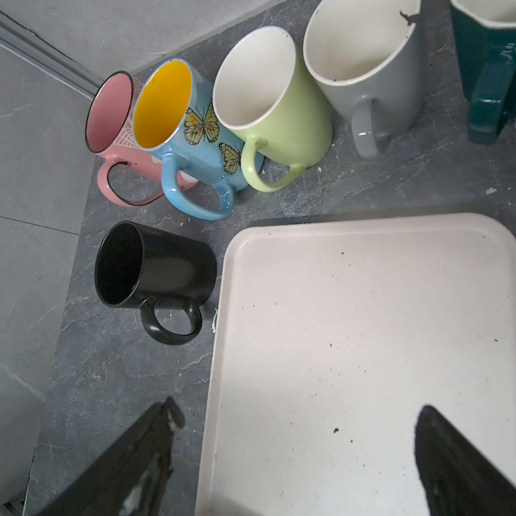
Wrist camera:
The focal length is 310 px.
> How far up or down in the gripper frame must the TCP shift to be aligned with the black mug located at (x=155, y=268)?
2.5 inches down
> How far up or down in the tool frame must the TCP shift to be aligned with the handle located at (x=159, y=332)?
4.4 inches down
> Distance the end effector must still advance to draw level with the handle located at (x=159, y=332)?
6.4 inches
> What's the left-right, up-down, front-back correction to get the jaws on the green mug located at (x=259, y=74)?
1.0 inches to the left, 3.5 inches up, 9.7 inches forward
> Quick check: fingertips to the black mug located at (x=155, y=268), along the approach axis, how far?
7.5 inches
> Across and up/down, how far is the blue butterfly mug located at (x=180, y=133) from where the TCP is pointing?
3.7 inches to the left, 1.9 inches up
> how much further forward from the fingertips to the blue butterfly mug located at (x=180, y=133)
8.5 inches
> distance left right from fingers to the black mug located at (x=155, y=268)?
5.0 inches to the left
